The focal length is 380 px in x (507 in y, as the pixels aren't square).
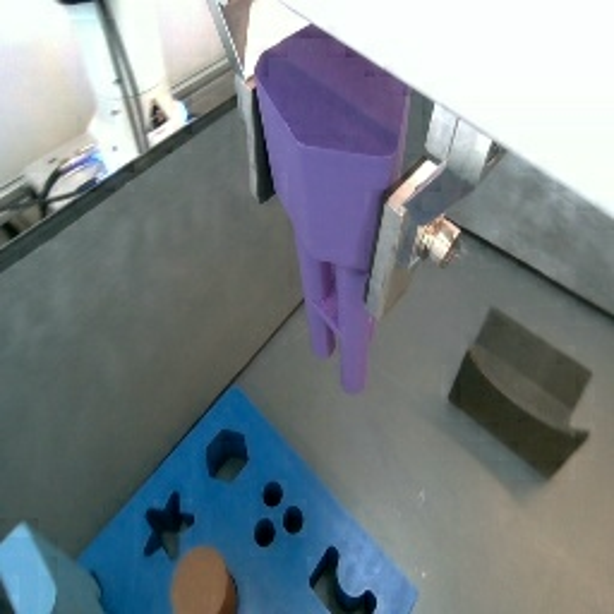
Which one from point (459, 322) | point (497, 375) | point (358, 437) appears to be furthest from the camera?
point (459, 322)

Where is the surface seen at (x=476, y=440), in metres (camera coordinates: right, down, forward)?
(0.201, 0.112, 0.425)

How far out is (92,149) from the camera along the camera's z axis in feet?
1.993

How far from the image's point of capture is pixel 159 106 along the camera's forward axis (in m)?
0.565

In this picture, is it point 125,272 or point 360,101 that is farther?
point 125,272

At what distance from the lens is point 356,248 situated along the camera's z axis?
143 mm

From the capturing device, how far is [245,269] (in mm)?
478

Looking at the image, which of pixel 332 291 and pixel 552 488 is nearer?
pixel 332 291

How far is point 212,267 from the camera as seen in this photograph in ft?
1.486

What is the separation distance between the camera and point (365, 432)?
1.416 ft

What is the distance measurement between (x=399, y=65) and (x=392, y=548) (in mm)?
369

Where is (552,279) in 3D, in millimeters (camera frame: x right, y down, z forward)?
(362, -32, 532)

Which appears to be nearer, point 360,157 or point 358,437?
point 360,157

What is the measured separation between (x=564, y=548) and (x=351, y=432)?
224 mm

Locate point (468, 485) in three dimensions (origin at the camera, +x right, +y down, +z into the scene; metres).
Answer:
(0.181, 0.142, 0.399)

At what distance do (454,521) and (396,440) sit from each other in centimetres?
8.3

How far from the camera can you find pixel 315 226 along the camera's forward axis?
142 millimetres

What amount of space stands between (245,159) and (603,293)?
49.9cm

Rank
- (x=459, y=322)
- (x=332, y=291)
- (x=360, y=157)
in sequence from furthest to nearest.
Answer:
(x=459, y=322) → (x=332, y=291) → (x=360, y=157)

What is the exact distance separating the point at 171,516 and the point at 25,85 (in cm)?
70.3

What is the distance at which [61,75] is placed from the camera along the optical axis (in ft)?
2.426

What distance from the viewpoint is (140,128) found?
0.557 m

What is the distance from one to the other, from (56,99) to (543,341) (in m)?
0.907
